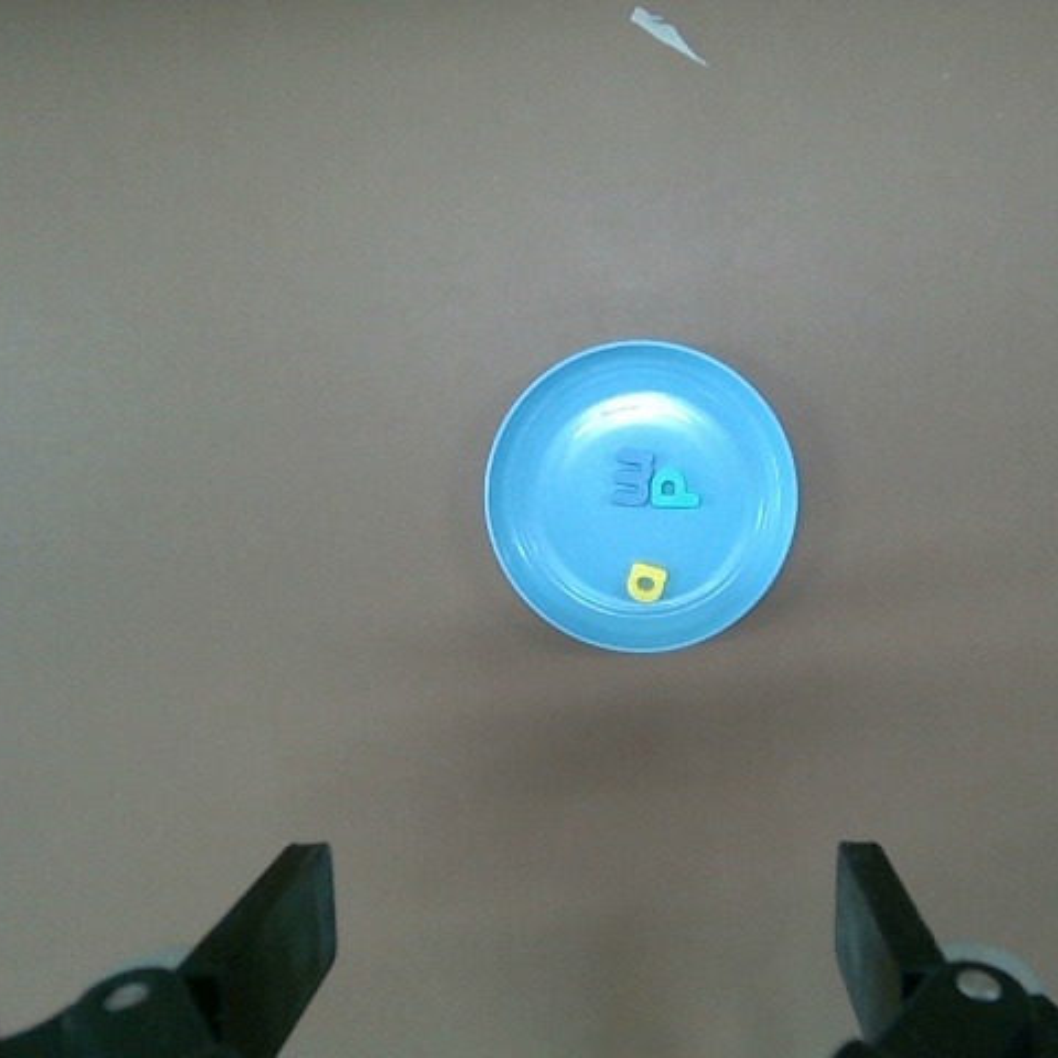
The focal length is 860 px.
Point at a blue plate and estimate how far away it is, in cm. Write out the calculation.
Location: (642, 472)
Endpoints: (531, 387), (751, 607)
Size in pixels = √((751 − 531)² + (607 − 387)²) = 311 px
True size ≈ 19.6 cm
Depth = focal length × true size ÷ size in pixels = 860 × 19.6 ÷ 311 = 54.2 cm
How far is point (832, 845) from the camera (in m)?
0.595
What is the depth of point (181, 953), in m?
0.607
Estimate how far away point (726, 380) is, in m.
0.532
